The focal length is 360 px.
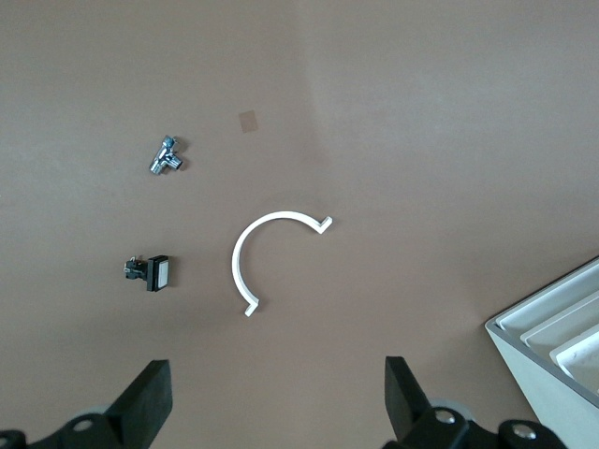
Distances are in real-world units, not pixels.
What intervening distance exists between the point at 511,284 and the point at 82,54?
74.7 cm

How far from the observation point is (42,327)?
57.3cm

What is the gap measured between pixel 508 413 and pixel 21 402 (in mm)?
813

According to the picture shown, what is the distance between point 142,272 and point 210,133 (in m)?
0.233

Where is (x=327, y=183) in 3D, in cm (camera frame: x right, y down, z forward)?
(3.8, -6.8, 55.6)

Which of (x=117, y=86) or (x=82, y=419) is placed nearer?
(x=82, y=419)

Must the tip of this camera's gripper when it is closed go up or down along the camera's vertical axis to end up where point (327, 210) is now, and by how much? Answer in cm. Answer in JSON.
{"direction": "up", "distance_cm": 8.9}

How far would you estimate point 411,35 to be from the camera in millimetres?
531

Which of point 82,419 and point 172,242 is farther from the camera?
point 172,242

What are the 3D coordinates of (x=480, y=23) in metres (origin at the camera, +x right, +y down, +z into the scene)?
(0.264, -0.303, 0.532)

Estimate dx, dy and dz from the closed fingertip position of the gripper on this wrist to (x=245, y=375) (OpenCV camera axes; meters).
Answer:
(-0.083, 0.179, 0.429)

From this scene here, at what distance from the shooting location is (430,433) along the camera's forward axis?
9.6cm

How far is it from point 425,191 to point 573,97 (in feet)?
0.867

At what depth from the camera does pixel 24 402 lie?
1.927ft

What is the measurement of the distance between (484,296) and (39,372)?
732mm

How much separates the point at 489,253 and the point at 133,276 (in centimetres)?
56.0

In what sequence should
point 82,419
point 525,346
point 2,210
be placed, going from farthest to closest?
point 2,210
point 525,346
point 82,419

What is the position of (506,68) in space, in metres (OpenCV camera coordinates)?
(0.308, -0.241, 0.541)

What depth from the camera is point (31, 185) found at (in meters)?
0.544

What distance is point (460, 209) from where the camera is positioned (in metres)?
0.568

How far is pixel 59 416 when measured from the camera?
1.940 ft

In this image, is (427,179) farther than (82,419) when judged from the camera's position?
Yes

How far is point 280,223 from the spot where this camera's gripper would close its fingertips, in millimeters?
405

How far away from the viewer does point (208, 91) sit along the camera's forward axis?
53.4 cm

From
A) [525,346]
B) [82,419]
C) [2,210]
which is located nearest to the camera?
[82,419]

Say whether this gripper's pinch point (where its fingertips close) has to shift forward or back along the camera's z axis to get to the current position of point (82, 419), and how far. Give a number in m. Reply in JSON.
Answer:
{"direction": "back", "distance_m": 0.058}

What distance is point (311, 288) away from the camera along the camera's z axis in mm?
578
